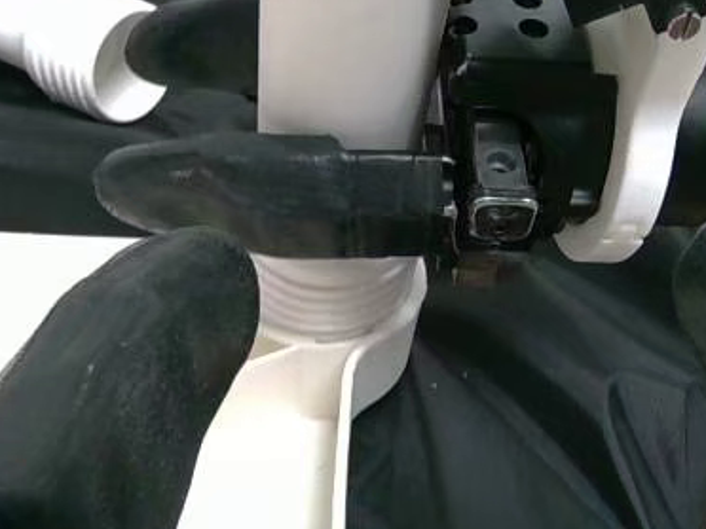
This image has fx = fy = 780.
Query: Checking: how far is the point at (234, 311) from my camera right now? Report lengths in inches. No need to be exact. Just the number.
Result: 4
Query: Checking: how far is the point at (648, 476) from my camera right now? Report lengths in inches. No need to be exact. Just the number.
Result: 8
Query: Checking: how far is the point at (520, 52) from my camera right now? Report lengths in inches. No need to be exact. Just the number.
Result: 5
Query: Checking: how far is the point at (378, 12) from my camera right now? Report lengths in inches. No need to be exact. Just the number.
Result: 5
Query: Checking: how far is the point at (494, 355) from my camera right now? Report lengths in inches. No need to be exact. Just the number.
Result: 8
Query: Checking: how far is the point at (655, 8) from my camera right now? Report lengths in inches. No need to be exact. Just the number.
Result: 4
